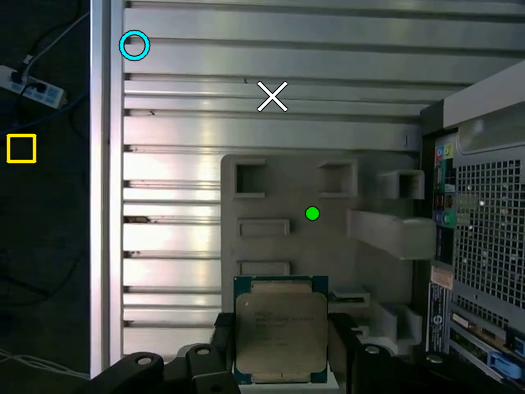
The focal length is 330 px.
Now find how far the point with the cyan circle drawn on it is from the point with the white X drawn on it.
Somewhere around 16.1 cm.
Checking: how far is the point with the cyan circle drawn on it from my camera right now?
It's about 35.6 cm away.
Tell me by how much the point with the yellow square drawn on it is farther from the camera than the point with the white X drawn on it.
Roughly 75.2 cm.
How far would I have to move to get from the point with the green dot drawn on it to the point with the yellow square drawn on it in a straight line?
That's roughly 118.4 cm.
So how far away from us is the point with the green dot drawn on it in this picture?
36.1 cm from the camera.
